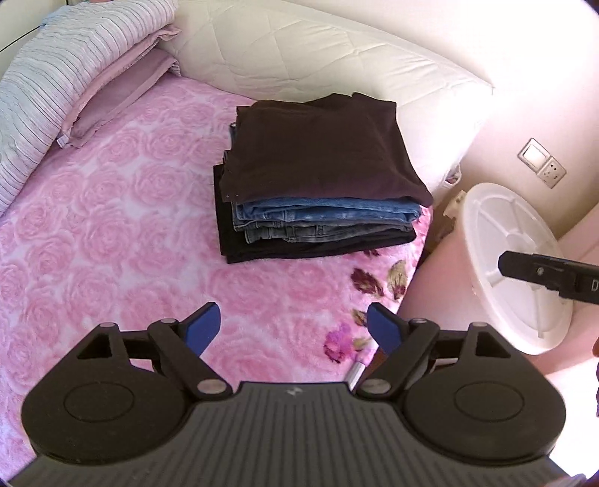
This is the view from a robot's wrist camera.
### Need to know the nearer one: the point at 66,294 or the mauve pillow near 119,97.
The point at 66,294

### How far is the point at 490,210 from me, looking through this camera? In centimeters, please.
60.6 cm

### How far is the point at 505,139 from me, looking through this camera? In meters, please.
0.601 m

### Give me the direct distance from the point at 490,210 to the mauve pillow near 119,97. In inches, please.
41.8 in

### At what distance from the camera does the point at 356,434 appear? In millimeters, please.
49 mm

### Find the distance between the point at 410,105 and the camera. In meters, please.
0.564 m

